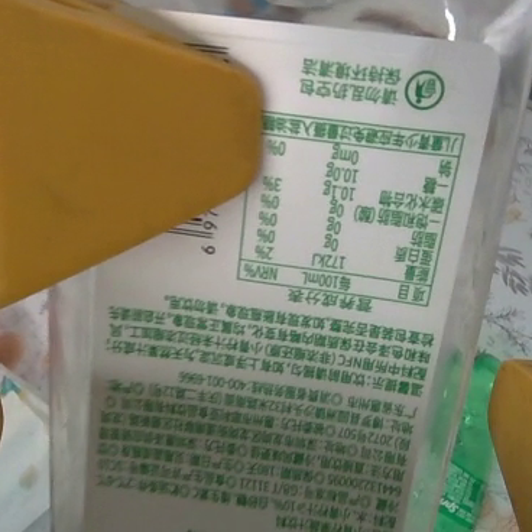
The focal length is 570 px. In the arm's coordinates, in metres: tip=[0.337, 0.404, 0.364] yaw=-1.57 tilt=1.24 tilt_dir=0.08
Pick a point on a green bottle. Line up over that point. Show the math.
Green bottle: pixel (473, 453)
Where the gripper would land: (245, 391)
Error right in the picture: about 0.076 m
Error up in the picture: about 0.081 m (measured parallel to the ground, though from here the point appears below the landing spot)
Picture right, in the arm's axes = (cos(yaw), sin(yaw)) = (cos(-1.57), sin(-1.57)) = (0.001, -1.000)
Picture up, in the arm's axes = (-sin(yaw), cos(yaw)) = (1.000, 0.001)
Move = error right * picture right + error up * picture up = 0.076 * (0.001, -1.000) + 0.081 * (1.000, 0.001) = (0.081, -0.076) m
Goal = tip + move = (0.337, 0.404) + (0.081, -0.076) = (0.418, 0.328) m
Distance to move = sqrt(0.081^2 + (-0.076)^2) = 0.111 m
Lined up already (within 0.02 m)? 0.111 >= 0.02, so no
